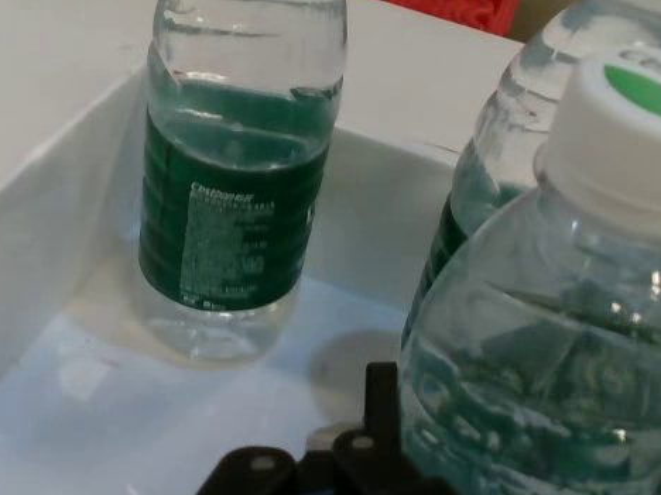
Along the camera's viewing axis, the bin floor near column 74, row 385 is 12.0 in out.
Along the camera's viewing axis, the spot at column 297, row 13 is 9.5 in out.
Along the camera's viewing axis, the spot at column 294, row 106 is 10.0 in out.
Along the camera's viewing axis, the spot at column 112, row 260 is 14.0 in out.
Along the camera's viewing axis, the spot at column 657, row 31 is 8.3 in out.
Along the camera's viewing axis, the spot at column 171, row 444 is 11.6 in out.
